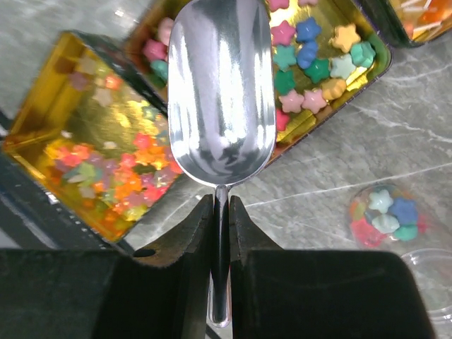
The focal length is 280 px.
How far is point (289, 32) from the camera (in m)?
0.254
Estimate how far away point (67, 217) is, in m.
0.392
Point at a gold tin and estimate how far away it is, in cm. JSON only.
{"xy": [88, 135], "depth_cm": 33.6}
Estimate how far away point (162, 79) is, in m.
0.282
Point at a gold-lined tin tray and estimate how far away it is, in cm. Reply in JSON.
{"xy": [332, 13], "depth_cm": 24.6}
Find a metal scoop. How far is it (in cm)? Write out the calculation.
Location: (222, 123)
Endpoints: (179, 164), (267, 161)
Apparent size = sqrt((267 - 179)^2 + (164 - 161)^2) = 88 px
Real size ≈ 4.0 cm
Distance = focal length * real size / apparent size = 280 * 4.0 / 88 = 12.7 cm
